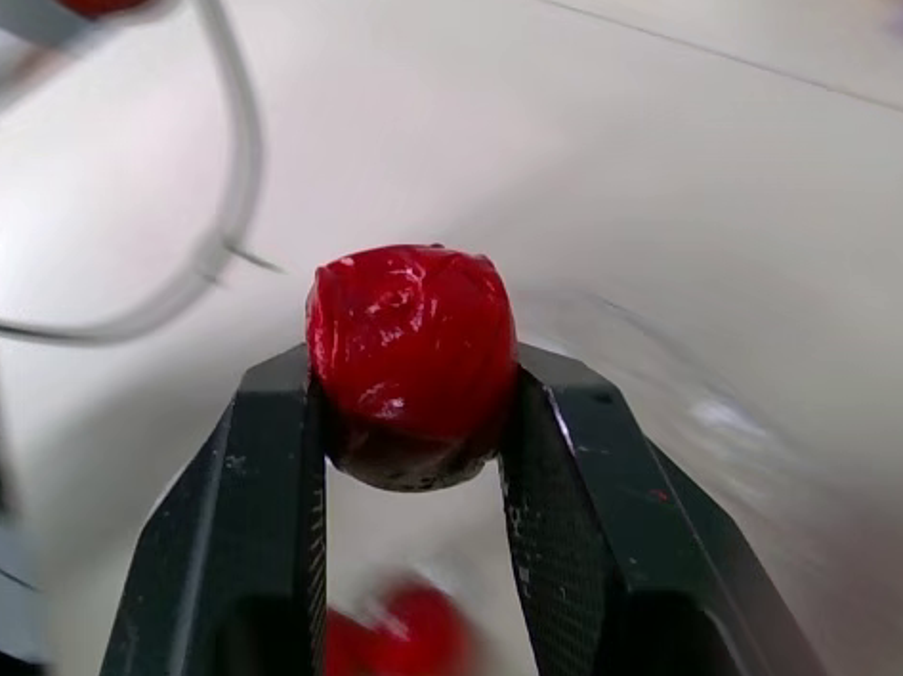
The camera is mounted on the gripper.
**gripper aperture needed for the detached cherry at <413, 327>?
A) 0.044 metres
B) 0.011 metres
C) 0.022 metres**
C

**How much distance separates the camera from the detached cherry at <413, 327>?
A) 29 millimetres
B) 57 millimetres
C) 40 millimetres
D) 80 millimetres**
D

